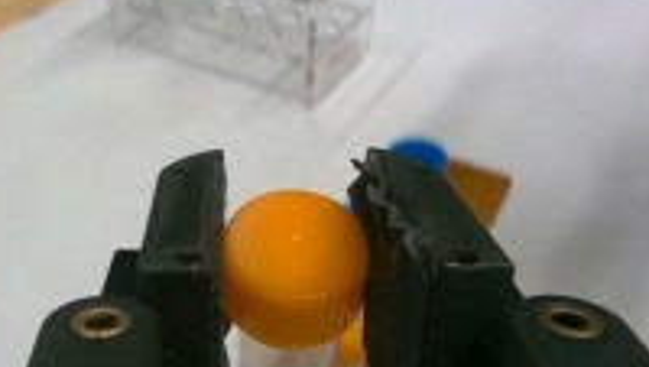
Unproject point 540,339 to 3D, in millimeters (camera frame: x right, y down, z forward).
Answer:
(21, 15, 72)

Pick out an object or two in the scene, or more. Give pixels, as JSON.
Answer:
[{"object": "clear plastic rack", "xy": [254, 1]}]

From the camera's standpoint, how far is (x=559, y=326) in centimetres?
7.6

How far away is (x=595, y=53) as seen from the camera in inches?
19.15

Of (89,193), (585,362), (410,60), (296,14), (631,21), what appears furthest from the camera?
(631,21)

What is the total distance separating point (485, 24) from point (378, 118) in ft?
0.46

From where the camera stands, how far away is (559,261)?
0.34 metres

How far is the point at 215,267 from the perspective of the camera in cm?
7.8

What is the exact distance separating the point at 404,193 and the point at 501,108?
358mm

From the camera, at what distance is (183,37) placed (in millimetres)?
447

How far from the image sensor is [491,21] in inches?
20.27

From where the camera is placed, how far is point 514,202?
0.37m

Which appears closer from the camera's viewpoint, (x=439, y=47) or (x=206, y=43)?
(x=206, y=43)

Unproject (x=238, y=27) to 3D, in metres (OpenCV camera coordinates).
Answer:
(-0.052, -0.093, 0.419)

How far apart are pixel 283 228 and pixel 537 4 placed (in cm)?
49.2

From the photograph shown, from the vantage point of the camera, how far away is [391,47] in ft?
1.58

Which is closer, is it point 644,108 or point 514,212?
point 514,212

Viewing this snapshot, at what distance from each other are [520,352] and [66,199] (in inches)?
12.51
